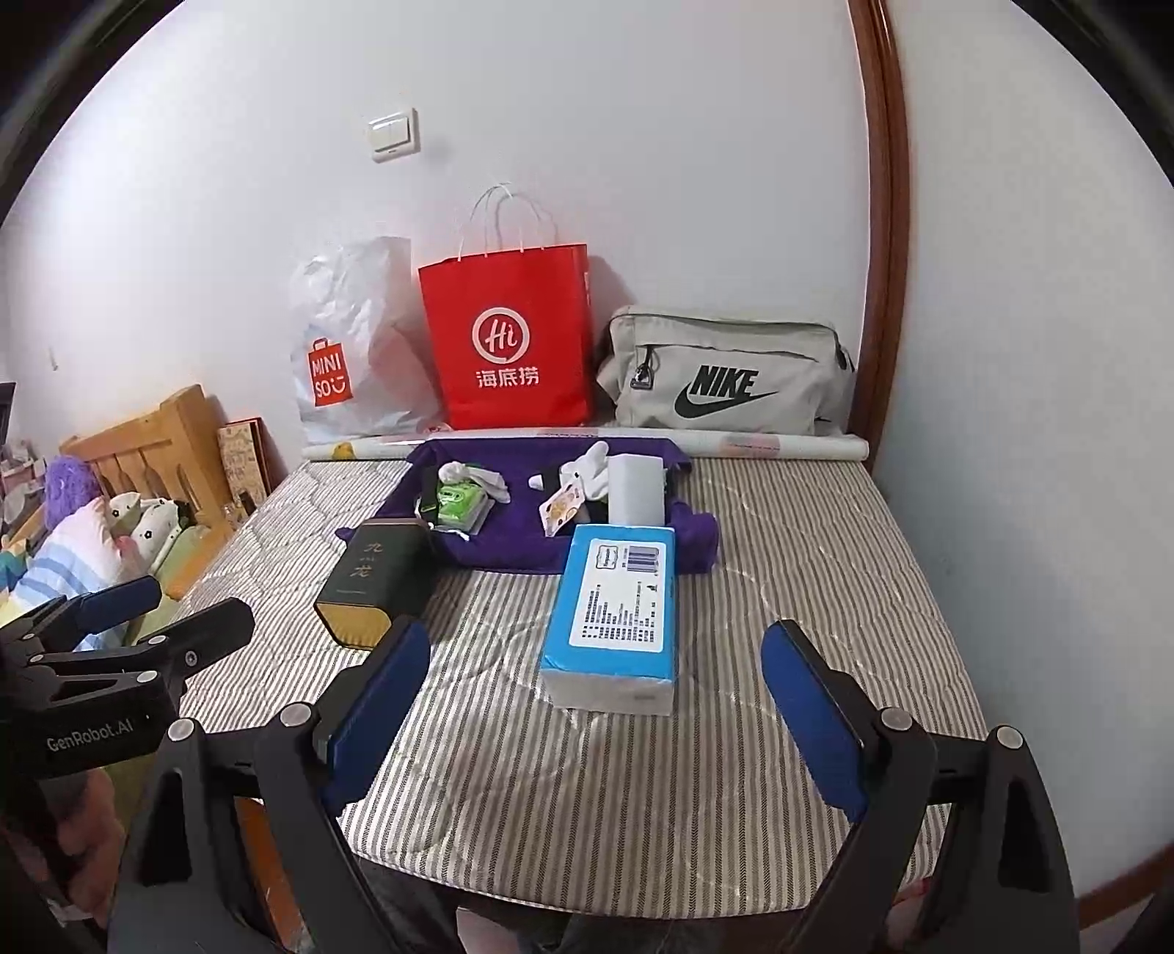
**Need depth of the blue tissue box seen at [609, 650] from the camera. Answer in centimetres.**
about 29.2 cm

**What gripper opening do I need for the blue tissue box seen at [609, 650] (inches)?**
about 3.5 in

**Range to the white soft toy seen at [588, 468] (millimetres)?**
about 498 mm

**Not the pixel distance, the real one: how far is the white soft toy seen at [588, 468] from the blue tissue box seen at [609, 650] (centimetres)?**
about 24.7 cm

